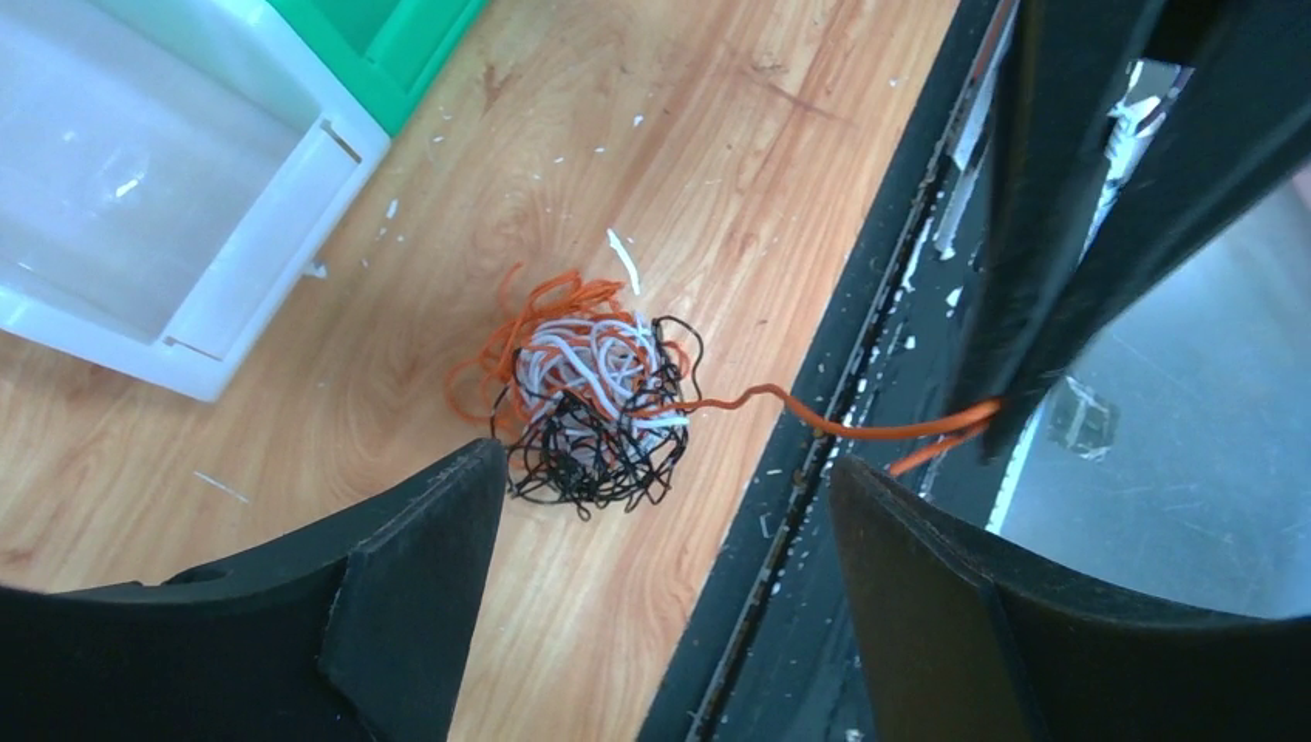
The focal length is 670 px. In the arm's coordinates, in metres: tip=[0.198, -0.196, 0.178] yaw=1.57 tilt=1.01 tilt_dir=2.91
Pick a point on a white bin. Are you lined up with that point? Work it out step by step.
White bin: pixel (194, 147)
Where the gripper would land, going straight down: (556, 450)
Error right in the picture ~ -0.144 m
Error up in the picture ~ 0.117 m
Picture right, in the arm's axes = (cos(yaw), sin(yaw)) = (cos(1.57), sin(1.57)) = (0.001, 1.000)
Picture up, in the arm's axes = (-sin(yaw), cos(yaw)) = (-1.000, 0.001)
Move = error right * picture right + error up * picture up = -0.144 * (0.001, 1.000) + 0.117 * (-1.000, 0.001) = (-0.117, -0.144) m
Target = tip + move = (0.198, -0.196) + (-0.117, -0.144) = (0.081, -0.340) m
Length of the move = sqrt((-0.117)**2 + (-0.144)**2) = 0.186 m
Lined up (within 0.02 m)? 0.186 >= 0.02, so no
